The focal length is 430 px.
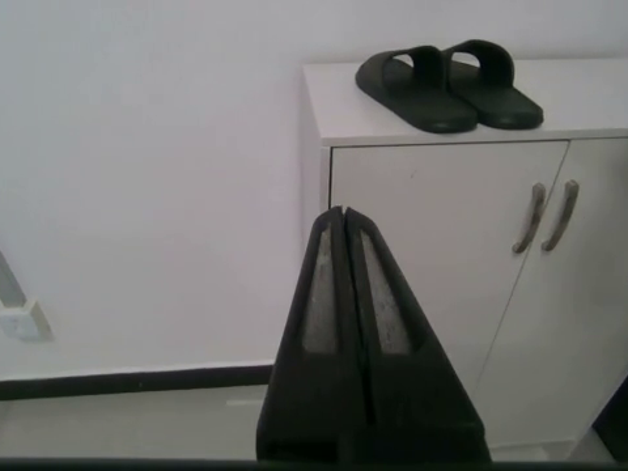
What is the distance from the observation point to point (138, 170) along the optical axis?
2.241 feet

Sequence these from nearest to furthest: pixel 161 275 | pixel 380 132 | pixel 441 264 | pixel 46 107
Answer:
pixel 380 132 → pixel 441 264 → pixel 46 107 → pixel 161 275

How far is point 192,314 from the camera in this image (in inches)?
34.04

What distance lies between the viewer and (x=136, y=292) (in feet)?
2.686

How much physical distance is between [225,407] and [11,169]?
0.630 meters

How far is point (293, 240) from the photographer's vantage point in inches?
30.79

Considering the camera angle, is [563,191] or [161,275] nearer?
[563,191]

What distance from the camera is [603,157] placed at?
0.443 meters

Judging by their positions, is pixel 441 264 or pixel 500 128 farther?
pixel 441 264

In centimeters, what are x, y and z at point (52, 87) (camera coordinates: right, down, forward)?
(-37.2, -21.2, 60.5)

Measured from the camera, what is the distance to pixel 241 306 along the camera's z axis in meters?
0.863

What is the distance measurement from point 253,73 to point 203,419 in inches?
28.57

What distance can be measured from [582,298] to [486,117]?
30.8 cm

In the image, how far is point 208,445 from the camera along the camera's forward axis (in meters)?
0.895

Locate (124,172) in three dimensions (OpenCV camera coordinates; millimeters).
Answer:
(-303, -102, 683)

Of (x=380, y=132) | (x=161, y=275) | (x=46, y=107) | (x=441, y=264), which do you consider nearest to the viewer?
(x=380, y=132)

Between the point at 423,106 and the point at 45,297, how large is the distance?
770 mm

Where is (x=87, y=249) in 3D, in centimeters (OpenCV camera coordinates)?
(-40.3, 2.4, 75.4)

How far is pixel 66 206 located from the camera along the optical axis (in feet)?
2.315

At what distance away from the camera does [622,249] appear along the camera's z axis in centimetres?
51.8

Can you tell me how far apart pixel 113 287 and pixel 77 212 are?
0.546 ft

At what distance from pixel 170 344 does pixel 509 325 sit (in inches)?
26.26

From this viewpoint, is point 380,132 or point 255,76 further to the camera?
point 255,76
